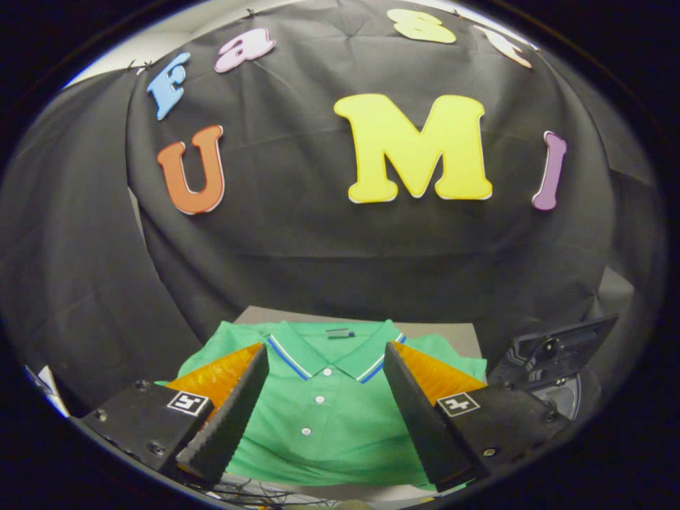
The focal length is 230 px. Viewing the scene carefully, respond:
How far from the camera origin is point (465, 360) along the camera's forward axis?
22.3 cm

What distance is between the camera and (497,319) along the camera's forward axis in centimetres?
68.1

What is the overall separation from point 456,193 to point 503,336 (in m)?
0.727

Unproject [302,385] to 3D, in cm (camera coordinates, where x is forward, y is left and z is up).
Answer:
(22.5, 4.2, -17.7)

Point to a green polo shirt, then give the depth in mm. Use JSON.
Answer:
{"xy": [325, 417], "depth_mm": 177}

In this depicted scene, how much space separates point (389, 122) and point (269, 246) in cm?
50.1

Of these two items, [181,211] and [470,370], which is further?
[181,211]

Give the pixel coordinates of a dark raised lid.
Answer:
[554,347]

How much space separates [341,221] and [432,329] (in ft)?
1.250

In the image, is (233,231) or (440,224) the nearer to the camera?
(440,224)

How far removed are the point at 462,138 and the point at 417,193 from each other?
203 mm

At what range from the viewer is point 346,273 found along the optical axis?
65.7 centimetres

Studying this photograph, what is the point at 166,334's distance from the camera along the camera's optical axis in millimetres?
708

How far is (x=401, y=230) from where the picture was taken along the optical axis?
0.567 metres

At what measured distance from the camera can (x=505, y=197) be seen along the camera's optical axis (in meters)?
0.471

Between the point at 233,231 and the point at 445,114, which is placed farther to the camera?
the point at 233,231

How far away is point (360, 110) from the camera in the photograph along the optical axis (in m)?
0.414

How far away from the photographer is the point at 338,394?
0.209 metres

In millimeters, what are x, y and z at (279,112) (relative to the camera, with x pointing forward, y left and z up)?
(448, 147, 410)
